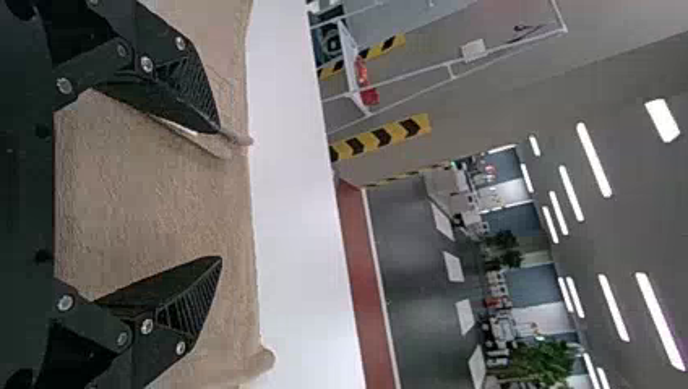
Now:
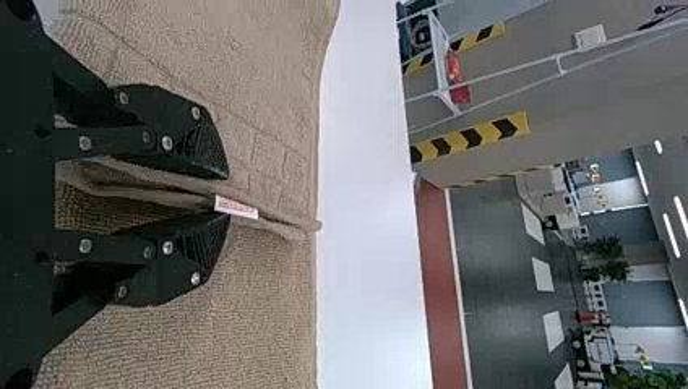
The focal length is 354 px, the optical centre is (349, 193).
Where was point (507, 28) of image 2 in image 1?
[406, 39]
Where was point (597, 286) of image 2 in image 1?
[499, 274]
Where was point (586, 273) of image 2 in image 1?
[490, 264]
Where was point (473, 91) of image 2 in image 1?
[380, 93]
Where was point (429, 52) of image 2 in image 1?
[340, 59]
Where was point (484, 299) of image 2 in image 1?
[403, 292]
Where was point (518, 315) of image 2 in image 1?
[434, 304]
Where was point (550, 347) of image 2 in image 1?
[463, 331]
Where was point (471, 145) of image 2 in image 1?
[382, 143]
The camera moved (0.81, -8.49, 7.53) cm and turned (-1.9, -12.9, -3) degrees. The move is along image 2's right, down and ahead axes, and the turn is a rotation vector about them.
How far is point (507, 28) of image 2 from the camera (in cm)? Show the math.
Same point in image 1: (406, 39)
Lens distortion: small
Without the rotation = (406, 39) rotated by (1.9, 12.9, 3) degrees = (503, 19)
Shift in y = 19 - 28 = -9 px, too small to triangulate
Estimated depth ≈ 206.9 cm
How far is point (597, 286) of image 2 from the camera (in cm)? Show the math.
Same point in image 1: (499, 274)
Lens distortion: small
Without the rotation = (499, 274) rotated by (1.9, 12.9, 3) degrees = (598, 283)
Shift in y = 283 - 286 = -3 px, too small to triangulate
Estimated depth ≈ 1162.3 cm
